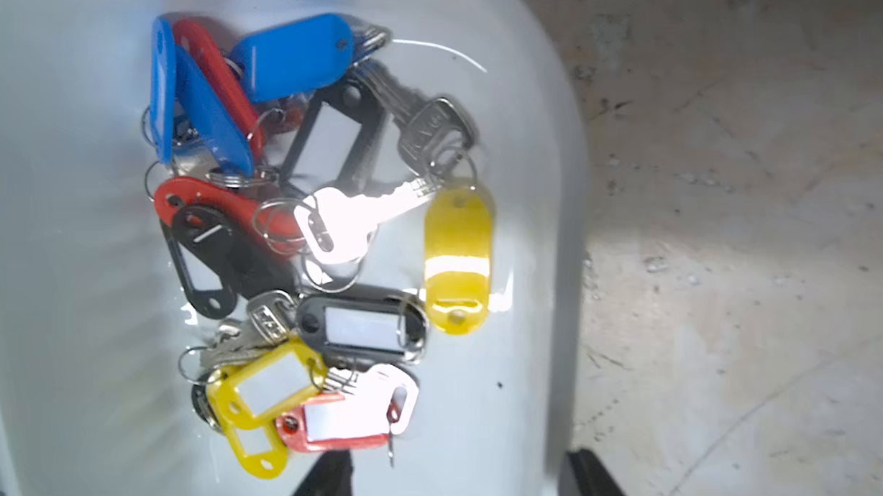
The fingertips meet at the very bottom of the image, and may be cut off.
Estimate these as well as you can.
Getting the TCP in line with the red-tagged key near column 188, row 31 takes 8.0 centimeters to the left and 6.6 centimeters up.
The gripper's remaining advance to be level with the red-tagged key near column 188, row 31 is 9.6 centimeters.
